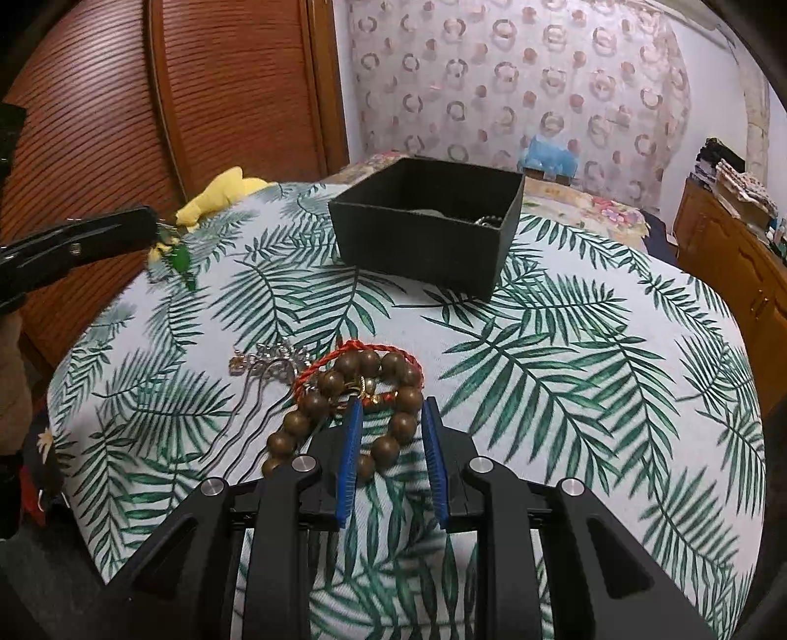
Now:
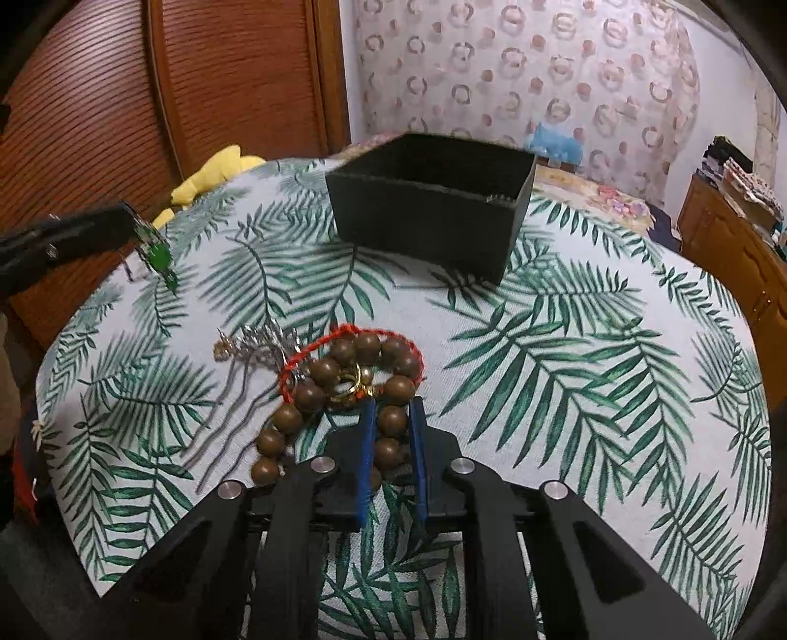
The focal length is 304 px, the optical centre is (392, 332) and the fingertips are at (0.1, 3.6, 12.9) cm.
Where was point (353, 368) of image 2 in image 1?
[358, 380]
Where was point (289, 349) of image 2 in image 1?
[301, 364]
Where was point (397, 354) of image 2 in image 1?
[397, 367]
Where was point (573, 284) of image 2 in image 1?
[560, 297]
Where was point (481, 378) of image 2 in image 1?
[473, 386]
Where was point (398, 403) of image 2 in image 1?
[408, 410]
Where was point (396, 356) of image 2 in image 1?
[396, 369]
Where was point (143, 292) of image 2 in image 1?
[156, 311]
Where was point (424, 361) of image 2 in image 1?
[423, 372]
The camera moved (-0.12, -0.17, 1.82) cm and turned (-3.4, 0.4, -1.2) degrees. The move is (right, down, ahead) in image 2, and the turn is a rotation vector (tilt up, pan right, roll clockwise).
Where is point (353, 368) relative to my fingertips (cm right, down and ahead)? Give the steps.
In image 1: (358, 380)
Lens distortion: small
With the camera's turn undone = (358, 380) rotated by (3.4, -0.4, 1.2) degrees = (355, 361)
Parallax in y = 361 - 368 = -7 px, too small to triangulate
Estimated depth: about 14.2 cm
Right of the camera = (x - centre x) * depth / focal length = (353 - 392) * 14.2 / 304 = -1.8 cm
Down from the camera = (y - centre y) * depth / focal length = (368 - 332) * 14.2 / 304 = 1.7 cm
Offset = (right, down, depth) - fingertips = (-1.8, 1.7, 14.2) - (0.1, 3.6, 12.9) = (-1.9, -1.9, 1.3) cm
Between the fingers? no
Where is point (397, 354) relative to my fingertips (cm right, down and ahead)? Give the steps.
In image 1: (397, 367)
Lens distortion: small
With the camera's turn undone = (397, 367) rotated by (3.4, -0.4, 1.2) degrees = (394, 349)
Parallax in y = 349 - 354 = -5 px, too small to triangulate
Estimated depth: about 14.1 cm
Right of the camera = (x - centre x) * depth / focal length = (397 - 392) * 14.1 / 304 = 0.2 cm
Down from the camera = (y - centre y) * depth / focal length = (354 - 332) * 14.1 / 304 = 1.0 cm
Offset = (right, down, depth) - fingertips = (0.2, 1.0, 14.1) - (0.1, 3.6, 12.9) = (0.1, -2.6, 1.2) cm
Between the fingers? no
